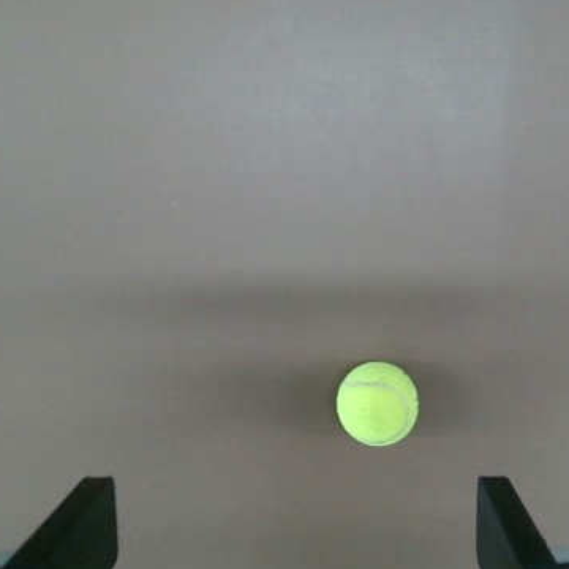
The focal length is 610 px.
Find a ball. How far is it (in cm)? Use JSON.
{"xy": [380, 399], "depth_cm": 47.0}
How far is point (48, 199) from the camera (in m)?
0.501
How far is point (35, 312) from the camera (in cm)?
51.2
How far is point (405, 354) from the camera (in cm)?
51.2
